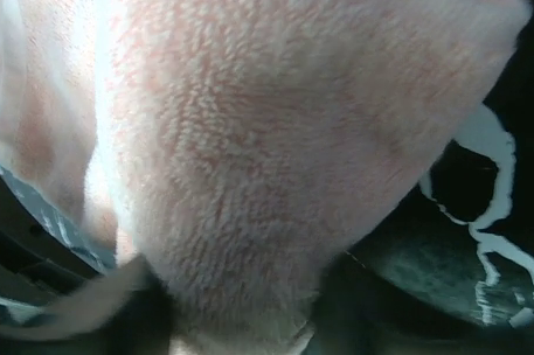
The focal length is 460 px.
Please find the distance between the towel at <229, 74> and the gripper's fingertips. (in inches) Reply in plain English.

About 3.0 inches.

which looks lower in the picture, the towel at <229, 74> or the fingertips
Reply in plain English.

In the picture, the fingertips appear lower than the towel at <229, 74>.

